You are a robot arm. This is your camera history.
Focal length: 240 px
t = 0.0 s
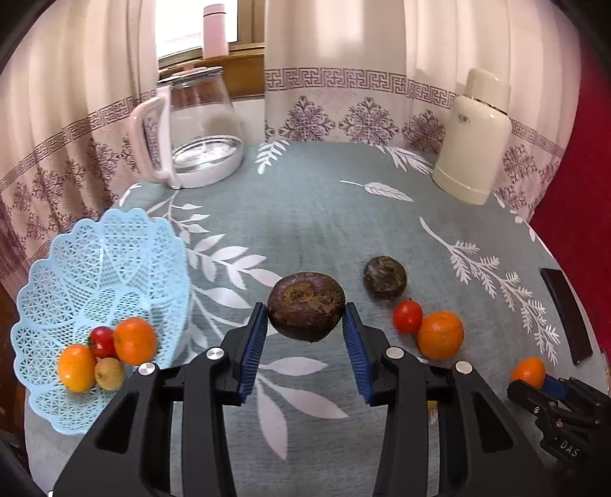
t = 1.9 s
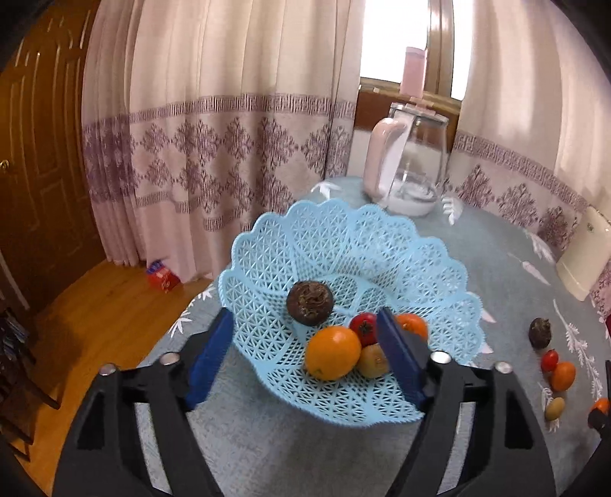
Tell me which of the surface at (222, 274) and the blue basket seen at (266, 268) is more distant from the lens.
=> blue basket seen at (266, 268)
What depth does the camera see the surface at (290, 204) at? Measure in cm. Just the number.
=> 67.2
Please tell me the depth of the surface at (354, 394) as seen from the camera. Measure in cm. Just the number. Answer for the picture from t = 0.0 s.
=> 14.2
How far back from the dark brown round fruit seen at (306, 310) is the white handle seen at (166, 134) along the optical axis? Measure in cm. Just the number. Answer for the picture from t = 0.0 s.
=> 16.1
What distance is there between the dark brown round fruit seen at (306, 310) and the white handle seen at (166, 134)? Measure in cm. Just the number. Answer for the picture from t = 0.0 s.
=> 33.0
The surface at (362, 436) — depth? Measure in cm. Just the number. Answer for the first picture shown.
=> 11.8
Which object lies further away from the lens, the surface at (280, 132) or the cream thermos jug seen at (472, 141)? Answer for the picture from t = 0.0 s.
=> surface at (280, 132)
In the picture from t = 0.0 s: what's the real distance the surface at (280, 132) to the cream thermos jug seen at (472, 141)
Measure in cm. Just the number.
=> 39.0
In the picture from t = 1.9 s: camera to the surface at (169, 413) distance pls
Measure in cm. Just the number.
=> 4.5
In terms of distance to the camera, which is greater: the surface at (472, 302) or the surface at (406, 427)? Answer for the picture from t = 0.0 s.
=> surface at (472, 302)
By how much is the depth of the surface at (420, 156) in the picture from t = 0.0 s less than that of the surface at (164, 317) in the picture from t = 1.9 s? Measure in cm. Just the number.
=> 51.8
